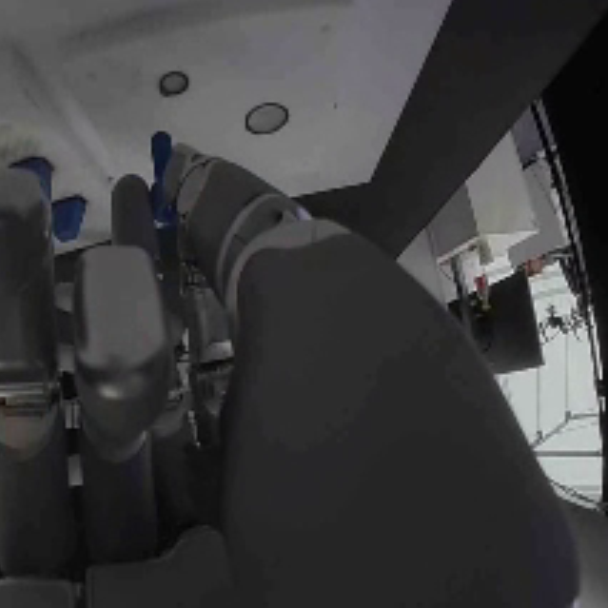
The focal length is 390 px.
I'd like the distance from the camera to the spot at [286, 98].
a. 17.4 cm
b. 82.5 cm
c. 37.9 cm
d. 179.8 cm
a
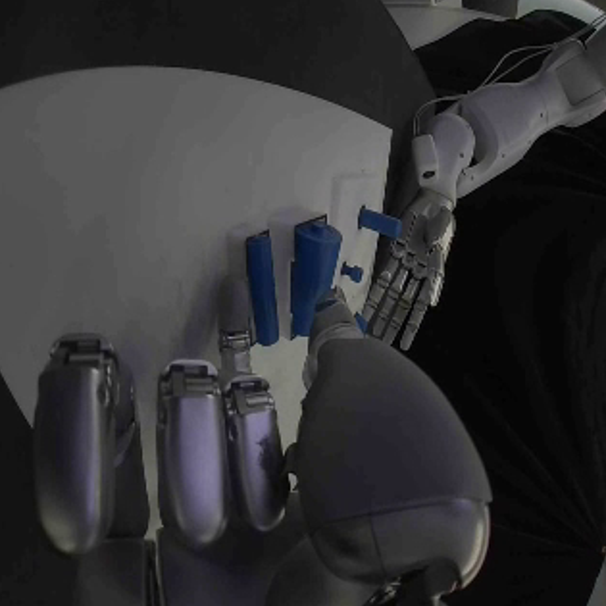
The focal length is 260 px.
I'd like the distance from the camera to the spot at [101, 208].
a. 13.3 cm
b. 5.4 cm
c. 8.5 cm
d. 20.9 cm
c
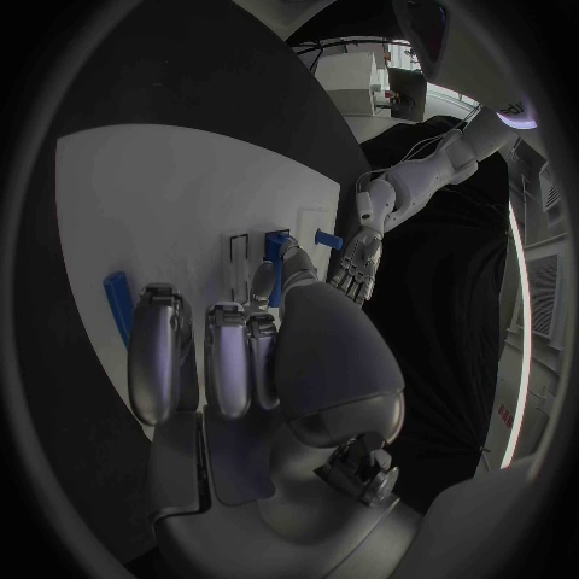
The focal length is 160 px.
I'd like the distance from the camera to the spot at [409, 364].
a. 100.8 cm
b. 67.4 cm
b
